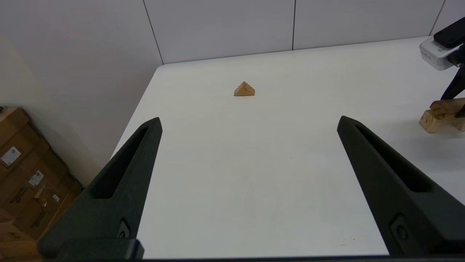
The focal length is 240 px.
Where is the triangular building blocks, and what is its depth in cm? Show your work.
Position in the image: (244, 89)
Opposite edges: (236, 88), (254, 88)
Size in the image = 254 - 236 = 18 px
True size ≈ 4.1 cm
Depth = focal length * true size / size in the image = 240 * 4.1 / 18 = 54.7 cm
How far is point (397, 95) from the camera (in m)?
0.49
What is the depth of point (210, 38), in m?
0.68
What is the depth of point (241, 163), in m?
0.39
